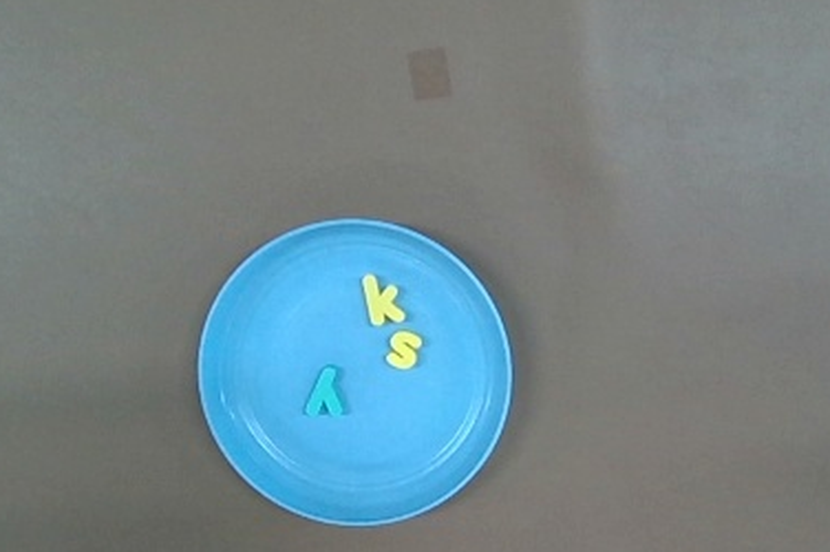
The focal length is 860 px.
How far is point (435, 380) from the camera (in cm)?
56.5
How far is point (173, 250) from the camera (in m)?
0.546
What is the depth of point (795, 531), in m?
0.607
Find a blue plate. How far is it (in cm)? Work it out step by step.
Location: (356, 398)
Edge pixels: (199, 372), (511, 372)
Size in the image = 511 - 199 = 312 px
Real size ~ 19.7 cm
Distance = focal length * real size / size in the image = 860 * 19.7 / 312 = 54.3 cm
